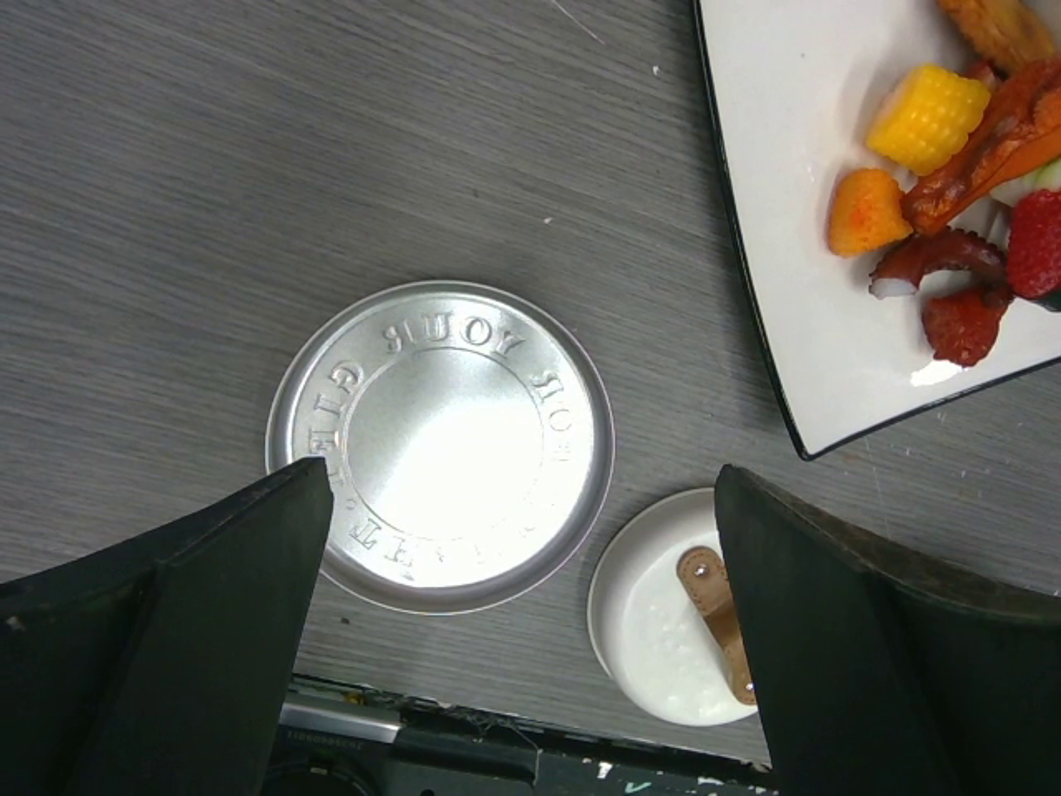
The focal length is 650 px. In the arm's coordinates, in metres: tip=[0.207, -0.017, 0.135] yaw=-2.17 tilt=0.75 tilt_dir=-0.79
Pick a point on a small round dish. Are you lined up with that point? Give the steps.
Small round dish: pixel (455, 410)
Going straight down, the gripper lands at: (471, 398)
Gap right in the picture: about -0.007 m
Gap up in the picture: about -0.005 m
Picture right, in the arm's axes = (cos(yaw), sin(yaw)) = (cos(-2.17), sin(-2.17)) = (-0.564, -0.826)
Picture up, in the arm's axes = (-sin(yaw), cos(yaw)) = (0.826, -0.564)
Move = gap right * picture right + gap up * picture up = -0.007 * (-0.564, -0.826) + (-0.005) * (0.826, -0.564) = (0.000, 0.009) m
New position = tip + move = (0.207, -0.017) + (0.000, 0.009) = (0.207, -0.008) m
Length of the move = sqrt(0.000^2 + 0.009^2) = 0.009 m
Lined up (within 0.02 m)? 0.009 < 0.02, so yes
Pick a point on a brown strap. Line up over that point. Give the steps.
Brown strap: pixel (702, 571)
Going straight down, the gripper lands at: (471, 398)
Gap right in the picture: about 0.095 m
Gap up in the picture: about -0.071 m
Picture right, in the arm's axes = (cos(yaw), sin(yaw)) = (cos(-2.17), sin(-2.17)) = (-0.564, -0.826)
Picture up, in the arm's axes = (-sin(yaw), cos(yaw)) = (0.826, -0.564)
Move = gap right * picture right + gap up * picture up = 0.095 * (-0.564, -0.826) + (-0.071) * (0.826, -0.564) = (-0.112, -0.038) m
New position = tip + move = (0.207, -0.017) + (-0.112, -0.038) = (0.095, -0.055) m
Length of the move = sqrt((-0.112)^2 + (-0.038)^2) = 0.118 m
Already lined up (within 0.02 m)? 0.118 >= 0.02, so no
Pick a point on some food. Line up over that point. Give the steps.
Food: pixel (930, 115)
Going straight down, the gripper lands at: (471, 398)
Gap right in the picture: about 0.165 m
Gap up in the picture: about 0.111 m
Picture right, in the arm's axes = (cos(yaw), sin(yaw)) = (cos(-2.17), sin(-2.17)) = (-0.564, -0.826)
Picture up, in the arm's axes = (-sin(yaw), cos(yaw)) = (0.826, -0.564)
Move = gap right * picture right + gap up * picture up = 0.165 * (-0.564, -0.826) + 0.111 * (0.826, -0.564) = (-0.001, -0.199) m
New position = tip + move = (0.207, -0.017) + (-0.001, -0.199) = (0.206, -0.216) m
Length of the move = sqrt((-0.001)^2 + (-0.199)^2) = 0.199 m
Already lined up (within 0.02 m)? 0.199 >= 0.02, so no
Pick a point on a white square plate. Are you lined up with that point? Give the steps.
White square plate: pixel (801, 70)
Going straight down, the gripper lands at: (471, 398)
Gap right in the picture: about 0.128 m
Gap up in the picture: about 0.131 m
Picture right, in the arm's axes = (cos(yaw), sin(yaw)) = (cos(-2.17), sin(-2.17)) = (-0.564, -0.826)
Picture up, in the arm's axes = (-sin(yaw), cos(yaw)) = (0.826, -0.564)
Move = gap right * picture right + gap up * picture up = 0.128 * (-0.564, -0.826) + 0.131 * (0.826, -0.564) = (0.036, -0.180) m
New position = tip + move = (0.207, -0.017) + (0.036, -0.180) = (0.243, -0.197) m
Length of the move = sqrt(0.036^2 + (-0.180)^2) = 0.184 m
Lined up (within 0.02 m)? 0.184 >= 0.02, so no
